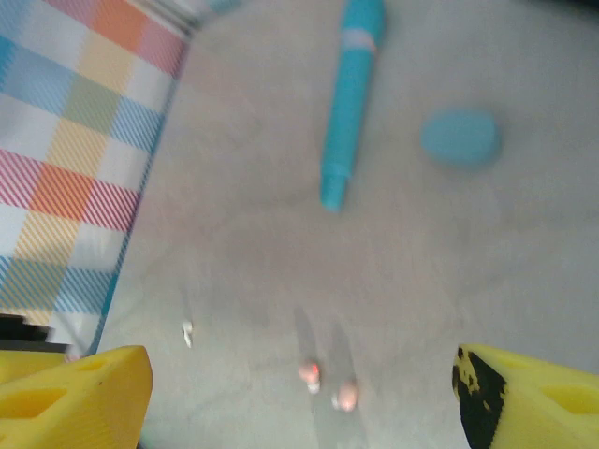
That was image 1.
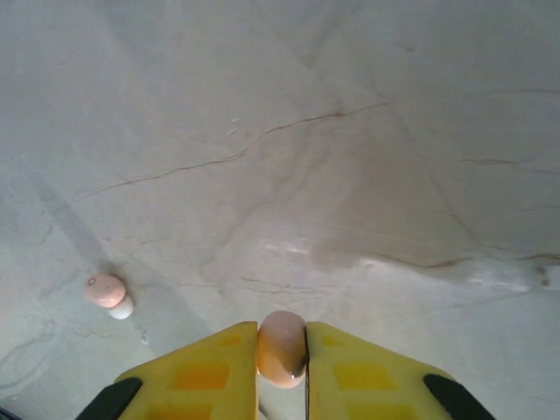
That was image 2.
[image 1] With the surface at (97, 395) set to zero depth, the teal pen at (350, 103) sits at twenty-nine centimetres.
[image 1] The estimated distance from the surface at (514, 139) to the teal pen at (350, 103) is fifteen centimetres.
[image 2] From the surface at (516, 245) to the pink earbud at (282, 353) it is seven centimetres.
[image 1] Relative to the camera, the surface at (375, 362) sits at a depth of thirty-one centimetres.
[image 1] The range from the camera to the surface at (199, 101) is sixty-five centimetres.
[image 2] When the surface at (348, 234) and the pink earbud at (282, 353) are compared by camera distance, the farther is the surface at (348, 234).
